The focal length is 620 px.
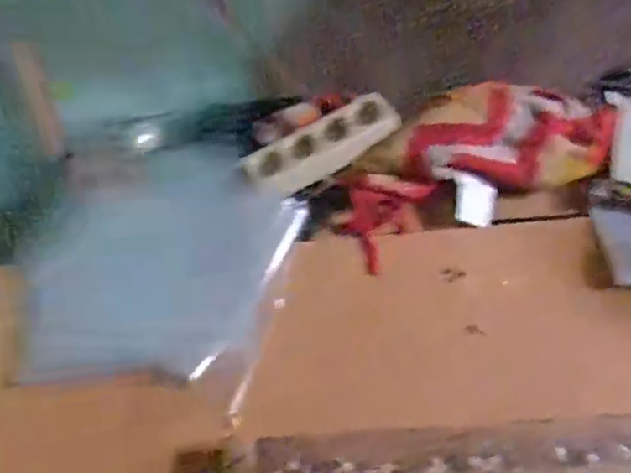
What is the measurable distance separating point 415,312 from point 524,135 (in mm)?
254

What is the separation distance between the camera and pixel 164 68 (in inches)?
30.46

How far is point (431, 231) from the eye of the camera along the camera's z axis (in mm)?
700

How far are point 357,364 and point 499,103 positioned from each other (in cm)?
36.5

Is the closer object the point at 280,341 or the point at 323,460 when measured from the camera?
the point at 323,460

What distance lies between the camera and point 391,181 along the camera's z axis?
2.323 ft

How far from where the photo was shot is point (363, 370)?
0.61 m

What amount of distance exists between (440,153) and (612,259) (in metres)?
0.22

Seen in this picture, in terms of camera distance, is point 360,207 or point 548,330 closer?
point 548,330

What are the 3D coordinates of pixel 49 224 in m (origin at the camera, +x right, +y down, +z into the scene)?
(-0.272, -0.012, 0.638)

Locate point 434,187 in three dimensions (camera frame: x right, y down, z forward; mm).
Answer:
(136, -56, 710)

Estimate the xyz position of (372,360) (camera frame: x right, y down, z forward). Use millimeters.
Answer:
(56, 123, 616)

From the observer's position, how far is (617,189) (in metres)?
0.69

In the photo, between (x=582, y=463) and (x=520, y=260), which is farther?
(x=520, y=260)

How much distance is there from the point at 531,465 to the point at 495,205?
30.4cm

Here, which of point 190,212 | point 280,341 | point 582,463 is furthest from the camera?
point 190,212

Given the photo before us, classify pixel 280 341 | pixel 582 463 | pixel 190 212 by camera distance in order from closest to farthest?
1. pixel 582 463
2. pixel 280 341
3. pixel 190 212

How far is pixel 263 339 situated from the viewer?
24.57 inches

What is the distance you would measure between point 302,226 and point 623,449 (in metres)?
0.38

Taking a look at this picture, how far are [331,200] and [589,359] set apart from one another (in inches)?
12.32

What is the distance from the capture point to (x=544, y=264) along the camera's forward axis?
2.213 feet

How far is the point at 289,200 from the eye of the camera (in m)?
0.70

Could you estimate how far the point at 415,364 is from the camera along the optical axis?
60.7cm
